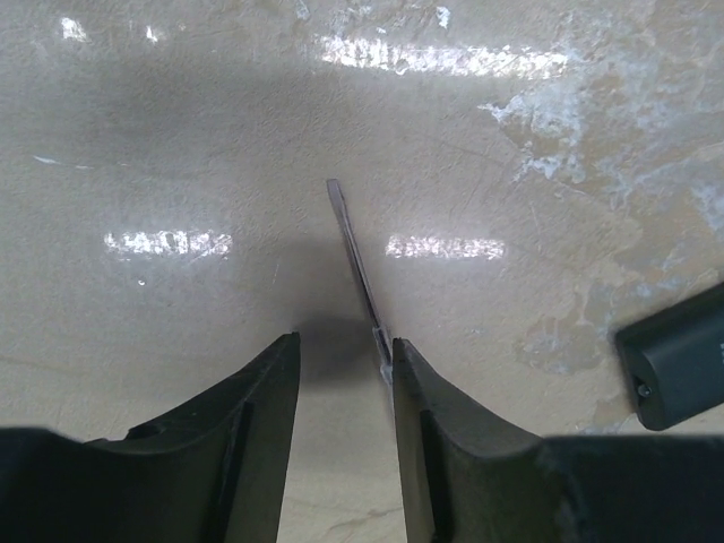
Camera-to-spot at pixel (166, 337) range (cm)? Digits only. Answer: 14.7
the spot at pixel (304, 379) further from lens than the spot at pixel (100, 128) Answer: Yes.
Is it the case that the spot at pixel (554, 175) lies farther from the camera than the spot at pixel (438, 24)? Answer: Yes.
